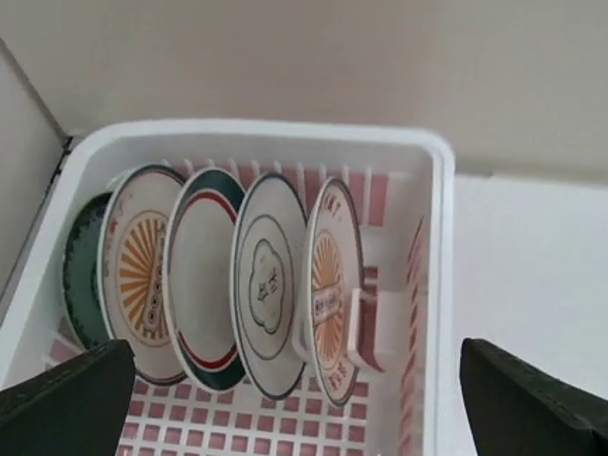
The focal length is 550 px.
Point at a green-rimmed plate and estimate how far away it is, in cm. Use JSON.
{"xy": [204, 280], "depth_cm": 41.2}
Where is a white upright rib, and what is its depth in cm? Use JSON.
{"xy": [355, 327], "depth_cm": 46.4}
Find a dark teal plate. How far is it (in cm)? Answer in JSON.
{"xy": [78, 266], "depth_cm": 41.2}
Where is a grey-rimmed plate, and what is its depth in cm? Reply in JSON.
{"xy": [268, 283], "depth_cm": 44.3}
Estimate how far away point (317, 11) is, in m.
0.465
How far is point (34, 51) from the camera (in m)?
0.564
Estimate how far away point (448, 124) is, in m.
0.558
